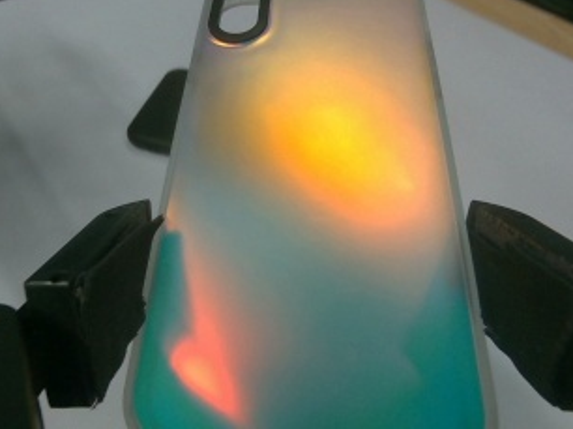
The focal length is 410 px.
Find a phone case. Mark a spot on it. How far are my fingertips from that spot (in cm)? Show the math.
Where the fingertips would meet: pixel (297, 234), depth ≈ 11.2 cm
Phone case: pixel (313, 326), depth ≈ 7.5 cm
Ahead = object depth − fingertip depth = 7.5 − 11.2 = -3.7 cm
Right of the fingertips ≈ 0.0 cm
Down from the fingertips ≈ 1.4 cm
Total distance = √(ahead² + right² + down²) = √((-3.7)² + 0.0² + 1.4²) = 4.0 cm
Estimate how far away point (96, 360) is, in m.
0.065
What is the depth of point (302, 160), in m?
0.090
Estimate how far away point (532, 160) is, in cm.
26.2
